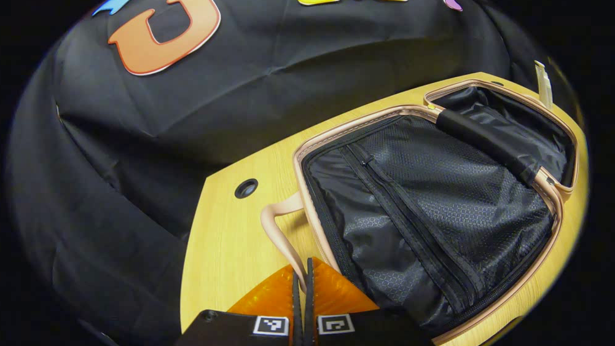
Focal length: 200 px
(1) Judging from the image, how far is the spot at 195,176 from the wooden tabletop seen at 227,246?
Solution: 28.4 centimeters
(2) Say how far the spot at 201,305 is from the spot at 453,133.
Solution: 41.5 centimeters
(3) What is the distance between the spot at 402,90 and the spot at 254,172, measured point to point?
Solution: 44.8 centimeters
(4) Estimate depth: the spot at 453,133.
Solution: 20.3 centimeters
(5) Please report the distance between the lens and the wooden tabletop seen at 227,246.
Solution: 23.9 centimeters
